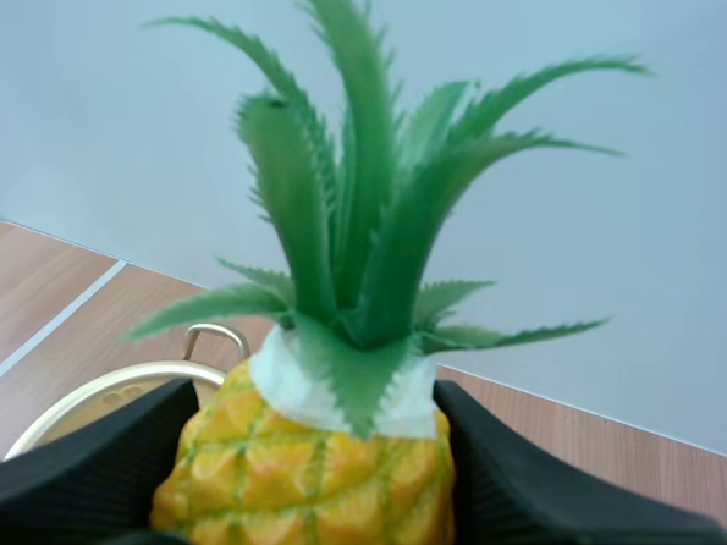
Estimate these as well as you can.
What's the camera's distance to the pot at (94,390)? ~330 mm
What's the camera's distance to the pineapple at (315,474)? ~76 mm
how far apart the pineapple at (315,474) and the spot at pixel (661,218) ~267 mm
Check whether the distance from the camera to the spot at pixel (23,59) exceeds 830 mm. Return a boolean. false
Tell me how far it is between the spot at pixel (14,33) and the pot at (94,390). ~280 mm
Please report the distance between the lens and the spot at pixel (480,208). ~308 mm
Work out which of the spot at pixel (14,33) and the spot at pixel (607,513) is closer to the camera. the spot at pixel (607,513)
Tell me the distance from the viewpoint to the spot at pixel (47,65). ~373 mm
